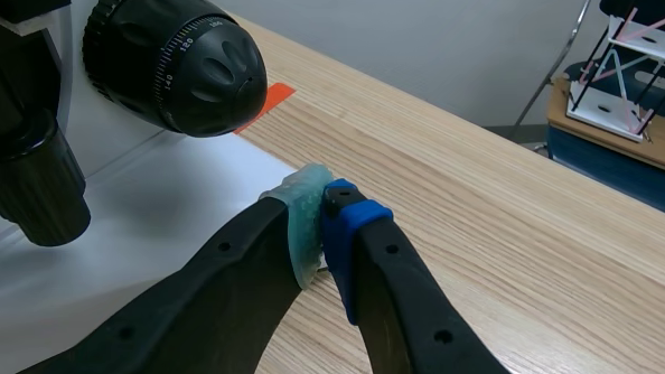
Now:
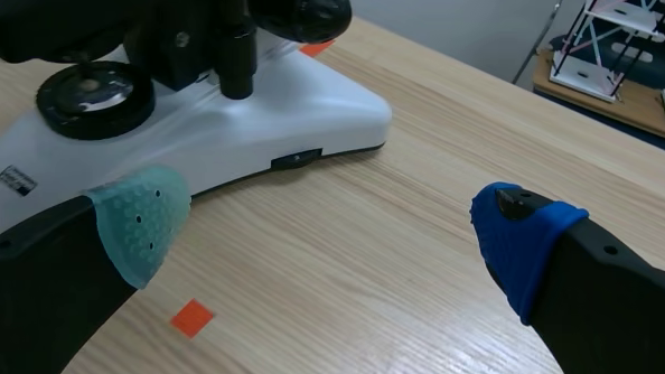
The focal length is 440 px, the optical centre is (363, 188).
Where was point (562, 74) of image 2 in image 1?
[581, 108]
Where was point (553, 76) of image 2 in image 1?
[571, 111]
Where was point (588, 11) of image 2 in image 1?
[612, 39]
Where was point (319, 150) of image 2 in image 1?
hidden
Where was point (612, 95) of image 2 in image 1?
[640, 134]
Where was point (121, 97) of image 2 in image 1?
out of view
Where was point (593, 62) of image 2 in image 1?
[617, 94]
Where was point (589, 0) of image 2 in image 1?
[613, 26]
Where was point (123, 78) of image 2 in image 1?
out of view
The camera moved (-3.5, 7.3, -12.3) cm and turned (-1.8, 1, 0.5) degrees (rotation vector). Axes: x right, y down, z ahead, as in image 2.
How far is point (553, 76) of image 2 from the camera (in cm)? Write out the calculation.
Match in image 1: (571, 111)
Lens distortion: small
Corrected for the turn = (571, 111) rotated by (1.8, -1, -0.5) degrees = (562, 96)
Disparity in y = 96 - 76 = 20 px
Pixels from centre = 96 - 188 = -92 px
Depth = (focal length * move down - pixels from centre * move ahead) / disparity = (440 * 7.3 - (-92) * (-12.3)) / 20 = (3212 - 1131.6) / 20 = 2080.4 / 20 = 104.0 cm
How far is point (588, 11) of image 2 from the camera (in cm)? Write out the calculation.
Match in image 1: (612, 39)
Lens distortion: small
Corrected for the turn = (612, 39) rotated by (1.8, -1, -0.5) degrees = (603, 23)
Disparity in x = 603 - 588 = 15 px
Pixels from centre = 603 - 363 = 240 px
Depth = (focal length * move right - pixels from centre * move ahead) / disparity = (440 * (-3.5) - 240 * (-12.3)) / 15 = (-1540 - (-2952)) / 15 = 1412 / 15 = 94.1 cm
